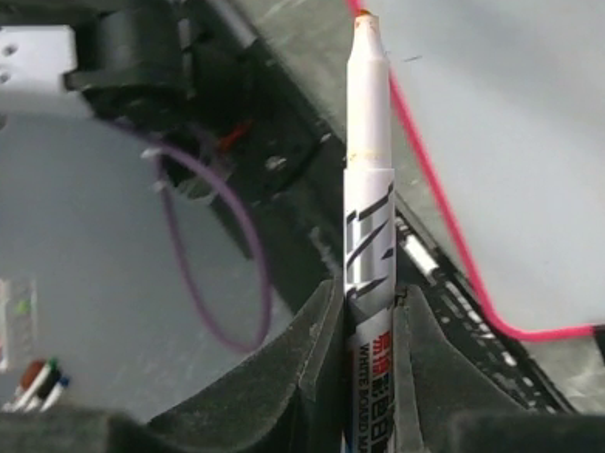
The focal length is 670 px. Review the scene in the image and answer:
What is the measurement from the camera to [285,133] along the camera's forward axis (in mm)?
531

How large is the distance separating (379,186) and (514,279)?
10.35 inches

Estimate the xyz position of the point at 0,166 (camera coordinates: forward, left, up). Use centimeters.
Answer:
(79.4, 33.0, 6.8)

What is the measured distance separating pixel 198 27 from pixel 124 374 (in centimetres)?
32.4

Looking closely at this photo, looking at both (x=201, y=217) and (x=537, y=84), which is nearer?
(x=537, y=84)

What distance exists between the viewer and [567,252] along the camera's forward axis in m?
0.346

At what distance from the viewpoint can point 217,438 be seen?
0.067 metres

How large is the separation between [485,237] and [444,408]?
0.984 ft

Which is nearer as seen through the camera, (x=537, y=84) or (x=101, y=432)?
(x=101, y=432)

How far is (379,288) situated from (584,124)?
22.5cm

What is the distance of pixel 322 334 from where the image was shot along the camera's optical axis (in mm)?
108

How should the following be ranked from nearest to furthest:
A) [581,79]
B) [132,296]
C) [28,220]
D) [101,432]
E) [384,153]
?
[101,432], [384,153], [581,79], [132,296], [28,220]

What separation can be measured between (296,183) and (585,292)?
24.7 cm

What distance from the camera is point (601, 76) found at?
0.965ft

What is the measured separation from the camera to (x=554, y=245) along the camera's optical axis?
348mm

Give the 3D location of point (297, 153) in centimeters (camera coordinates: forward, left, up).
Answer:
(52.2, 0.2, 5.6)

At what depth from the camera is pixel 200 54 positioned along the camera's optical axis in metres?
0.515

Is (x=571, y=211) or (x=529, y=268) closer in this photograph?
(x=571, y=211)

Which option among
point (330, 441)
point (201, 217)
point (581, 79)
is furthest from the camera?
point (201, 217)

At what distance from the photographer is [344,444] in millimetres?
121

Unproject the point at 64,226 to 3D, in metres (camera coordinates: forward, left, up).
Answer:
(0.717, 0.237, 0.001)

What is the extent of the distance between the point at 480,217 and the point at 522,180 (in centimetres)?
3.3

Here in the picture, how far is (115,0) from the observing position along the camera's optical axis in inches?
17.96
